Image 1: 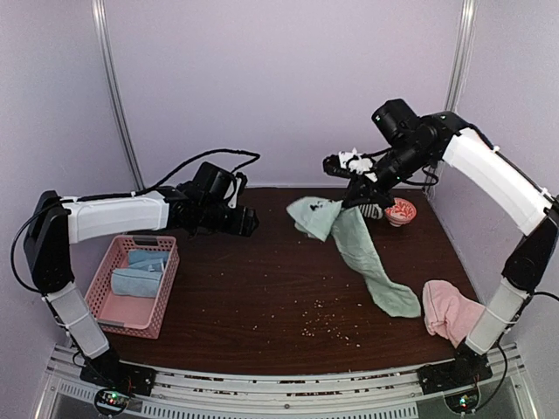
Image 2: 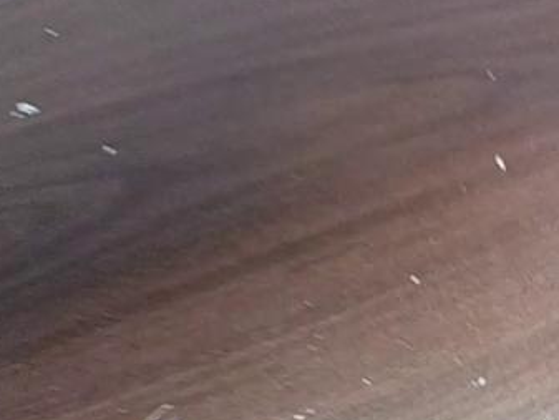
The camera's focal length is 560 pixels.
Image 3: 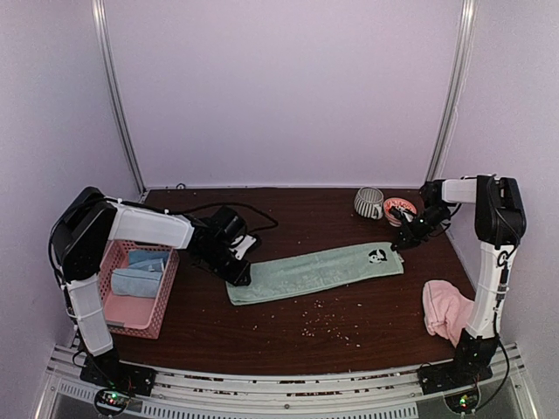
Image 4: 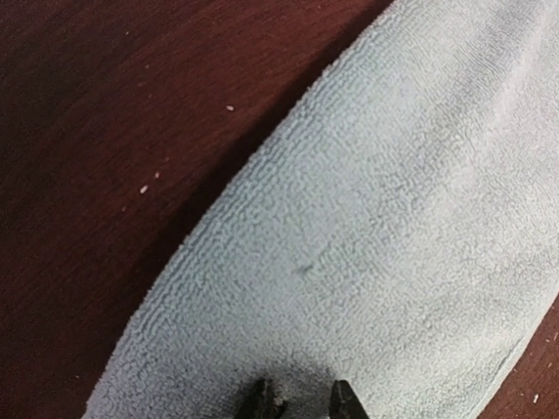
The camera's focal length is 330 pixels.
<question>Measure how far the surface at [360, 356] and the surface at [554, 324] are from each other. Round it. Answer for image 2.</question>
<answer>4 inches.</answer>
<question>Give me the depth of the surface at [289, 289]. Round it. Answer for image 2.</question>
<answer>10 inches.</answer>
